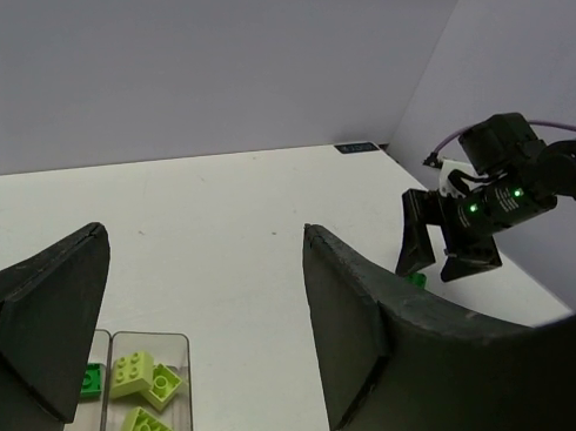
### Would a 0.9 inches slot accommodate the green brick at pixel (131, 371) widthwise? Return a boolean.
False

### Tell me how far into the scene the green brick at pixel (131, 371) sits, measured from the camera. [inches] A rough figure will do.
18 inches

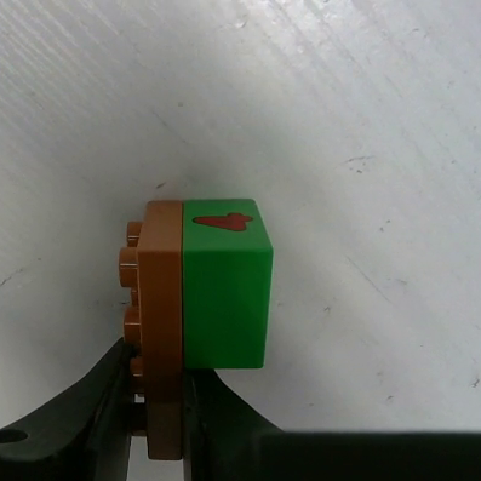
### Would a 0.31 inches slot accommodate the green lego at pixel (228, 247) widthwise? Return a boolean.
False

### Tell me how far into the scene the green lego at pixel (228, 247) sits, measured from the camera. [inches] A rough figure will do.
4 inches

